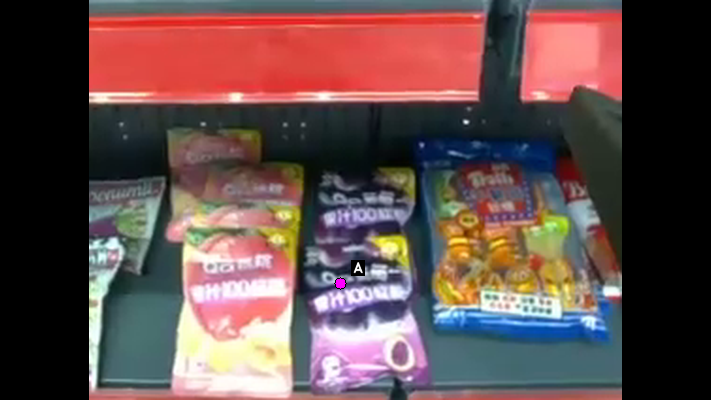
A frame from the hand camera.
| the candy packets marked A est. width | 111 millimetres. |
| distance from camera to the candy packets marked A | 622 millimetres. |
